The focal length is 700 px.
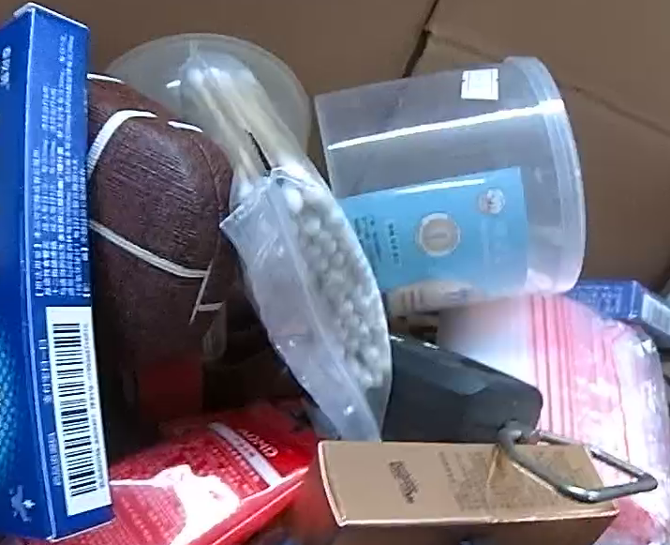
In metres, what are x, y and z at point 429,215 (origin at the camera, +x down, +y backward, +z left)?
(-0.018, -0.221, -0.030)

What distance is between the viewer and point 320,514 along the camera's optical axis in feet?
0.474

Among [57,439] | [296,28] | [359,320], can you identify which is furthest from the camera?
[296,28]

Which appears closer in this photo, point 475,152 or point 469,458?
point 469,458

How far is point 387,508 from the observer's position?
0.139 meters

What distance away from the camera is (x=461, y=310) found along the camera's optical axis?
0.873 ft

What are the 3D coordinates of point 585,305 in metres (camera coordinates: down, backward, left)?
(0.012, -0.278, -0.103)

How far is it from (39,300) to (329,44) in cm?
17.2

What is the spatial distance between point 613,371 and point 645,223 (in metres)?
0.131

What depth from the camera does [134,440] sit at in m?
0.184

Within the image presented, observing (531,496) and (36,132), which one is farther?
(531,496)

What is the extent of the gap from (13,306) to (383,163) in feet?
0.427

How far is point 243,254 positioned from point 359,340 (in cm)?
4.1

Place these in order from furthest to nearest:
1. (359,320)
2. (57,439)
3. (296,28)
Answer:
(296,28) → (359,320) → (57,439)

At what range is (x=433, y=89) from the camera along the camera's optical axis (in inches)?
9.26

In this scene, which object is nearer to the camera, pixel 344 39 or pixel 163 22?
pixel 163 22

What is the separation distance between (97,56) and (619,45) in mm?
215

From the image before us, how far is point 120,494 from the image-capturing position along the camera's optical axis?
0.157 m

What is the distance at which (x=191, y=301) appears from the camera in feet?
0.492

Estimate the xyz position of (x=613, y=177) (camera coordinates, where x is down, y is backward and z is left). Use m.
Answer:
(-0.050, -0.325, -0.135)

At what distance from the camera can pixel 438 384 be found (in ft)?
0.617

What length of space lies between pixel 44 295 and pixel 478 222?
0.140 meters

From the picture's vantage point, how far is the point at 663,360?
0.344 metres
